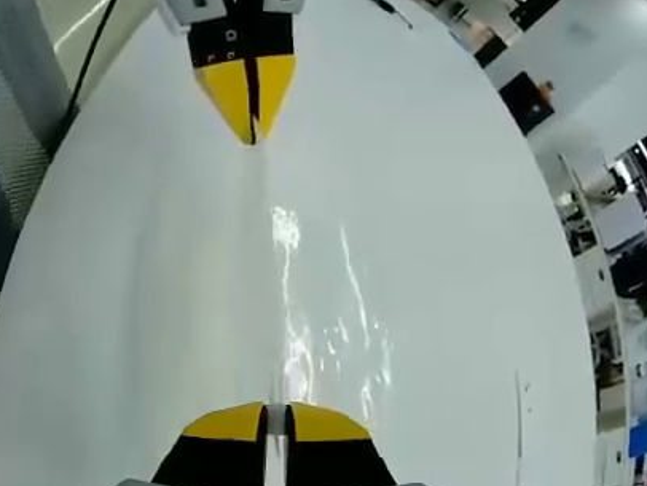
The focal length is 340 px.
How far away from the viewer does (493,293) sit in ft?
1.437

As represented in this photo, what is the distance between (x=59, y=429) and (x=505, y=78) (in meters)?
3.100

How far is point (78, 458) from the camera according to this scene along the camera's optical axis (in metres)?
0.124

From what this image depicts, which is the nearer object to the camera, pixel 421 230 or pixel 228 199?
pixel 228 199

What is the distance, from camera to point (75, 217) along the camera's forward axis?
0.591ft

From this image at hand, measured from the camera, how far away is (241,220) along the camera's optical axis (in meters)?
0.256

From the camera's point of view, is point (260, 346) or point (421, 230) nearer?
point (260, 346)

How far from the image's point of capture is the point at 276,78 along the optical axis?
152 mm

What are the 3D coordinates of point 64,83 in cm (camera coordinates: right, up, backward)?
(-20.6, 13.3, -19.0)

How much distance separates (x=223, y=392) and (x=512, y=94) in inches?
107.10

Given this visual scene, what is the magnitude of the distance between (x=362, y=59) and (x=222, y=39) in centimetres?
46.8

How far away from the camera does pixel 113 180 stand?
20.6 centimetres

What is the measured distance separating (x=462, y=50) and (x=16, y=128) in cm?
160.2

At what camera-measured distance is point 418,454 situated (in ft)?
0.850

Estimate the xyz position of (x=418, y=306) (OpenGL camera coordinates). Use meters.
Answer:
(0.099, -0.065, -0.332)

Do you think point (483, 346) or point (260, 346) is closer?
point (260, 346)

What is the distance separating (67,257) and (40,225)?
1.25 inches

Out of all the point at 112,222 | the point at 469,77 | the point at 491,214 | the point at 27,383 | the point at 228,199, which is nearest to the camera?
the point at 27,383

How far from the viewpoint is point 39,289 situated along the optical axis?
149 mm

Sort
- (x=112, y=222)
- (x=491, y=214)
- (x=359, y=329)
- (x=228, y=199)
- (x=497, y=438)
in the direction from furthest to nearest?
(x=491, y=214), (x=497, y=438), (x=359, y=329), (x=228, y=199), (x=112, y=222)

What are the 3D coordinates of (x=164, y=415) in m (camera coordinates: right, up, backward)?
(-0.092, -0.106, -0.167)

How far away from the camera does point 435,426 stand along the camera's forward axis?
28.4 centimetres

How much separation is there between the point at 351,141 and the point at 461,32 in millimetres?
5373
